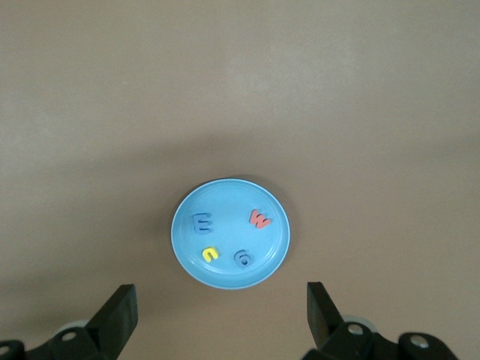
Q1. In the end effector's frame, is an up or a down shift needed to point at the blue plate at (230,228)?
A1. Down.

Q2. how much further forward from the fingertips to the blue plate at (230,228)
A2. 0.333m.

